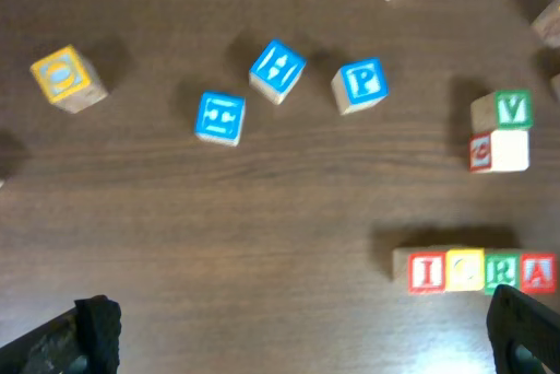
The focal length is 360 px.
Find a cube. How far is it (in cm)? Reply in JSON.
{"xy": [66, 74], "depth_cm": 24.5}
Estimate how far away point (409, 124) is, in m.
0.30
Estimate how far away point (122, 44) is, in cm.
28.0
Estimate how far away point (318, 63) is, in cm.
29.6
